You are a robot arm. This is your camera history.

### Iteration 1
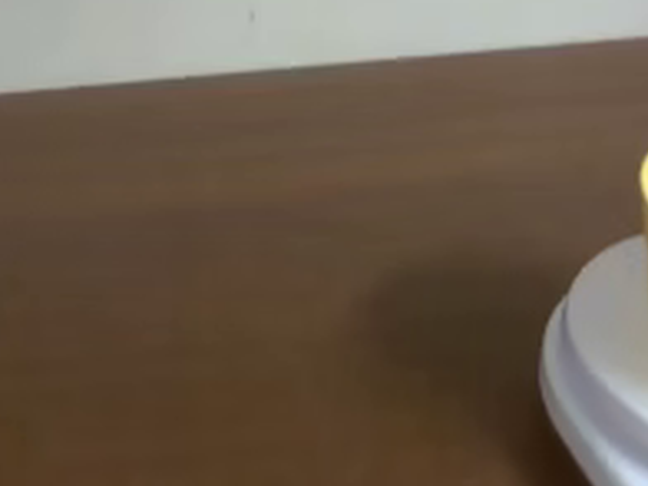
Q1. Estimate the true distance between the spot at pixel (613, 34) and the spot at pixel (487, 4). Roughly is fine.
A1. 0.08m

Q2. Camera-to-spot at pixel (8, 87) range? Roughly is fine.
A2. 0.60m

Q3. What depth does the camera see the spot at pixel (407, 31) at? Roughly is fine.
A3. 0.64m

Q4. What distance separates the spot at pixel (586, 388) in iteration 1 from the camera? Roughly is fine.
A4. 0.35m

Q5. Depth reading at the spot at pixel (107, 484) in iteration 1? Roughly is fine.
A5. 0.34m


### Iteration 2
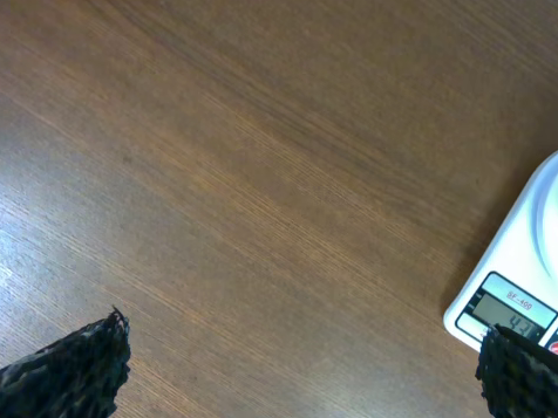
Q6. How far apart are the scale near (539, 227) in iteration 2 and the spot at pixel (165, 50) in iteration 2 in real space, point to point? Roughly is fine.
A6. 0.34m


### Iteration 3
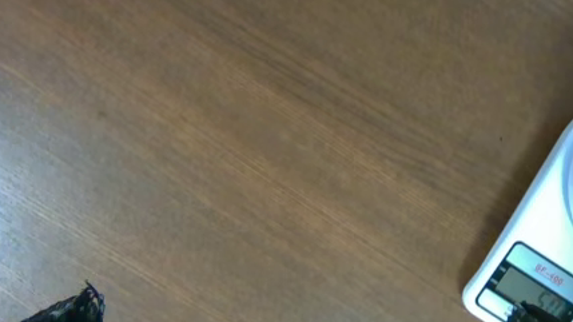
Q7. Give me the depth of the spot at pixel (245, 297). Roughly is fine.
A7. 0.31m


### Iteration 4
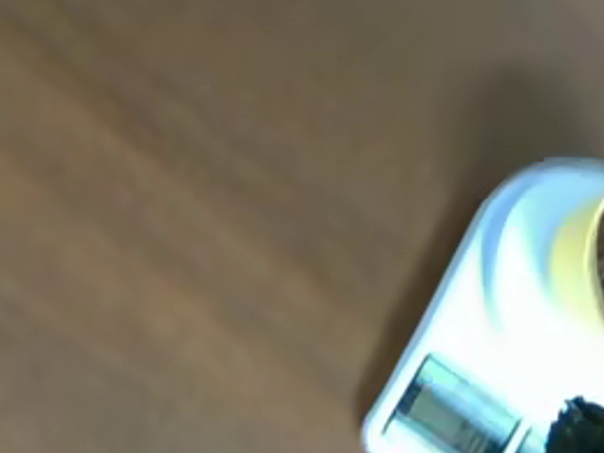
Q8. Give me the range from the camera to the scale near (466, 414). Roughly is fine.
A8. 0.42m

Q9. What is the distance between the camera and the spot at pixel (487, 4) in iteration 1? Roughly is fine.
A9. 0.65m

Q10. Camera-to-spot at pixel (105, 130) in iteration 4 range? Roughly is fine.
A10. 0.39m

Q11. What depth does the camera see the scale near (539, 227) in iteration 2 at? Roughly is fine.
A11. 0.28m

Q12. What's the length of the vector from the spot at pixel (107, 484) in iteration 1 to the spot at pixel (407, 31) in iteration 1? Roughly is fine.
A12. 0.38m

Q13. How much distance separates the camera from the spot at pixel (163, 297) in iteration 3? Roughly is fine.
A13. 0.31m

